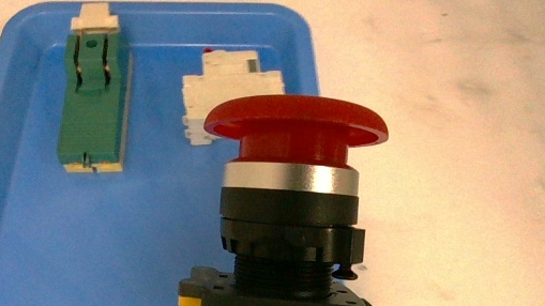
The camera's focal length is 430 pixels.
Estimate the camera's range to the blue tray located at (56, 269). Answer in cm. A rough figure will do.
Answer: 30 centimeters.
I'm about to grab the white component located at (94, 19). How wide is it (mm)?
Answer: 35 millimeters.
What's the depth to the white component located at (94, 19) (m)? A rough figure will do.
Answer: 0.33 meters.
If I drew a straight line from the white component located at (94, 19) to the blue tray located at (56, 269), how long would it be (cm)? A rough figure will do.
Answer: 19 centimeters.
